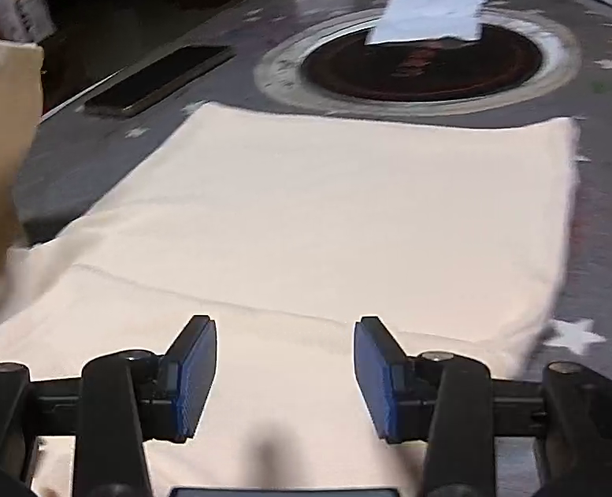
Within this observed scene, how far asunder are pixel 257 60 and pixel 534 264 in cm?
40.6

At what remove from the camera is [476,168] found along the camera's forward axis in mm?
328

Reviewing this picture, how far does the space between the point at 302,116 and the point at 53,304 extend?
0.227 metres

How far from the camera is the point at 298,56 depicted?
0.570 metres

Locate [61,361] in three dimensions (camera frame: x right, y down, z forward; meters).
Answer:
(-0.111, 0.054, 0.250)

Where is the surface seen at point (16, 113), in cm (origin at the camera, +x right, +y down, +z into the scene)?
(-15.7, -7.0, 28.4)

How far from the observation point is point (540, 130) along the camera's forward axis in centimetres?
33.7

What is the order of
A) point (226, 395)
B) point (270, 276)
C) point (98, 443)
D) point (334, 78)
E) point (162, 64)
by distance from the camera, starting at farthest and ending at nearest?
point (162, 64) > point (334, 78) > point (270, 276) > point (226, 395) > point (98, 443)

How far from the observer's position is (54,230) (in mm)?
361

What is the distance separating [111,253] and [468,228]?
19.3 cm

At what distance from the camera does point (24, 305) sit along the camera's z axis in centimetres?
28.5

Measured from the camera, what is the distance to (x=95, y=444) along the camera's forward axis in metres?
0.069

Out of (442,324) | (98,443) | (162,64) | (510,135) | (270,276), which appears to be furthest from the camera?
(162,64)

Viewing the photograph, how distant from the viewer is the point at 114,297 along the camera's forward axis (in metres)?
0.282

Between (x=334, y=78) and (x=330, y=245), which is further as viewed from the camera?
(x=334, y=78)

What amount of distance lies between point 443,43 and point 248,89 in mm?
203

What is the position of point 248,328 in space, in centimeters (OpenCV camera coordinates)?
(-2.4, 3.4, 24.7)

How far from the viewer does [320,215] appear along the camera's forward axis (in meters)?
0.319

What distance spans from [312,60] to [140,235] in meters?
0.304

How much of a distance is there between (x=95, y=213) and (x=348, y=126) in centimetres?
17.9

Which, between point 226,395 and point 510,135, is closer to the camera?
point 226,395

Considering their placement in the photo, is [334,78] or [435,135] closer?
[435,135]

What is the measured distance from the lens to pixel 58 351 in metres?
0.255
